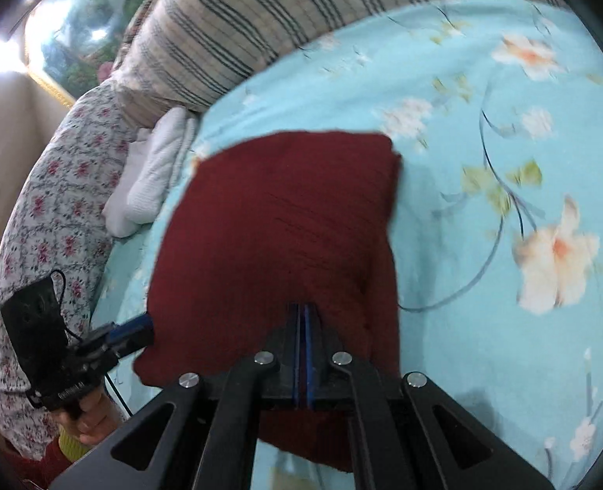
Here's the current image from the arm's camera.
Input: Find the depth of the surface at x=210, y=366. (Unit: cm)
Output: around 13.0 centimetres
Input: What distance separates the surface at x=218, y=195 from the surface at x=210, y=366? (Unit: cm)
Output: around 13.3 centimetres
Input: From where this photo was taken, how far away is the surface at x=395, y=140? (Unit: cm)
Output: around 19.7 centimetres
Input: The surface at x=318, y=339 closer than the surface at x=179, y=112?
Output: yep
